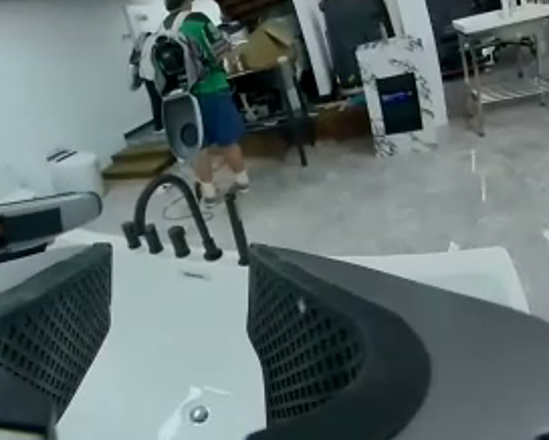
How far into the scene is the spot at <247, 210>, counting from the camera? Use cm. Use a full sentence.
The depth of the spot at <247, 210> is 222.2 cm.
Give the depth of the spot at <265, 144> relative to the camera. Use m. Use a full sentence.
Relative to the camera, the spot at <265, 144> sits at a depth of 3.071 m.
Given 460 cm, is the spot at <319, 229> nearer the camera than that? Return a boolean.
True
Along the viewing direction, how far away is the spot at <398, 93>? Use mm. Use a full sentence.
In camera coordinates, the spot at <398, 93> has a depth of 2099 mm.
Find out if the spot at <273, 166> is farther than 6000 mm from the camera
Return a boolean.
False
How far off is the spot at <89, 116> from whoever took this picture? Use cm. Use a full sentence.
Along the camera's viewing axis, the spot at <89, 116> is 327.6 cm out.
